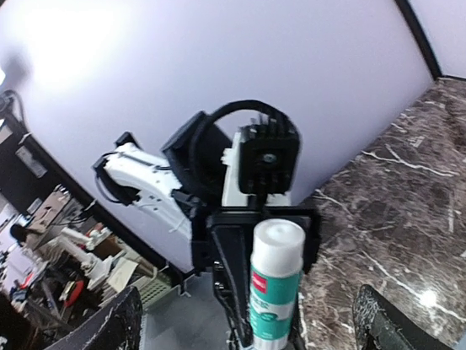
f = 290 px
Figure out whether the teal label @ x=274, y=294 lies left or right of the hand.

right

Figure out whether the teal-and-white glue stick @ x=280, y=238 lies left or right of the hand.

right

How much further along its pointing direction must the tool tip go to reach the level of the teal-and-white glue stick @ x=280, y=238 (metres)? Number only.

0.028

